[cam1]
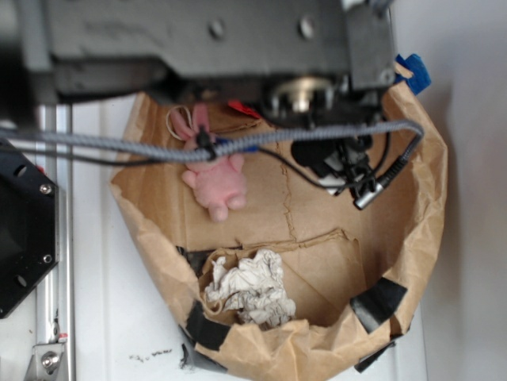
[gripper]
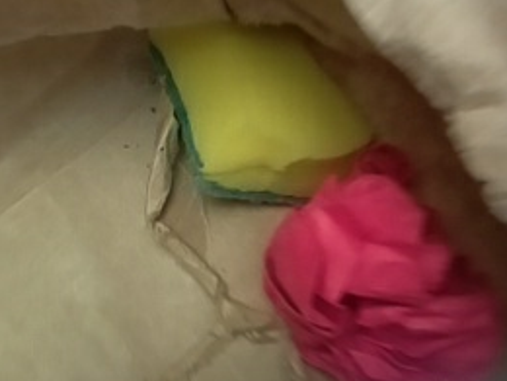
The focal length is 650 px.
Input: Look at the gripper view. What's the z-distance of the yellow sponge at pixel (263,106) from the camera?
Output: 158 millimeters.
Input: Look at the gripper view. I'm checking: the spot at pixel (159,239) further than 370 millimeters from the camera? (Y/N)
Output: N.
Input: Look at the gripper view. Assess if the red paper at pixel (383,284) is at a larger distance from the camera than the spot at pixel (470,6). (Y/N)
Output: Y.
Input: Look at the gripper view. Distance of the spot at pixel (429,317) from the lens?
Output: 149 millimeters.
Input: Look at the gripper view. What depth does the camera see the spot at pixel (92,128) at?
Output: 181 millimeters.
